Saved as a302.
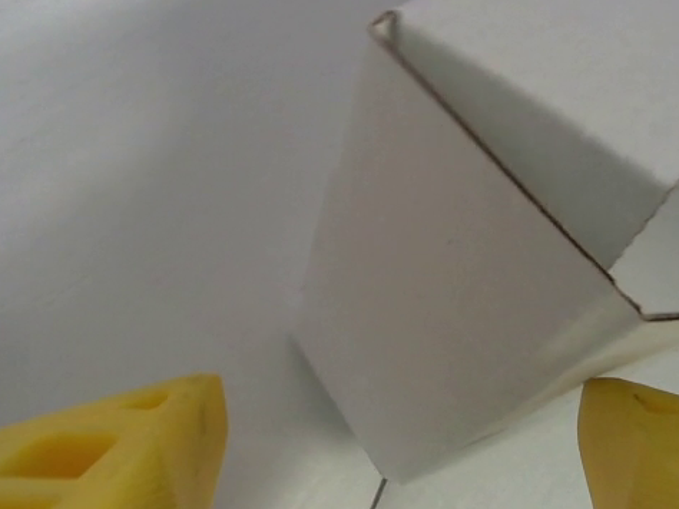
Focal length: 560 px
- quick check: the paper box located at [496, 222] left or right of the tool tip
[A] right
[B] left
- A
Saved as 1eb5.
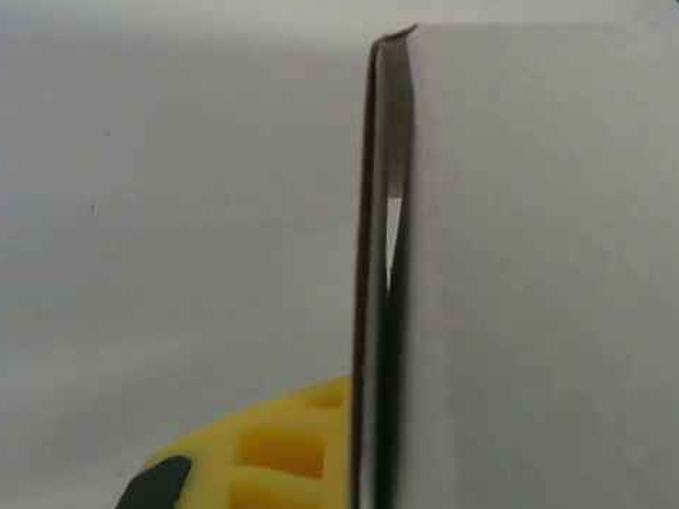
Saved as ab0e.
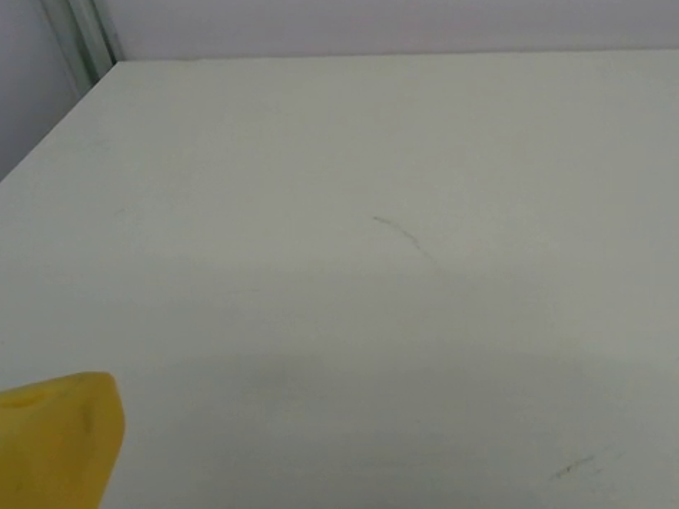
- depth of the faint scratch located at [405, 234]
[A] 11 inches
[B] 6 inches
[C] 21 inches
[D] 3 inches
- A
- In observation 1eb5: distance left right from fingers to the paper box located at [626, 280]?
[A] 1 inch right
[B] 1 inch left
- A
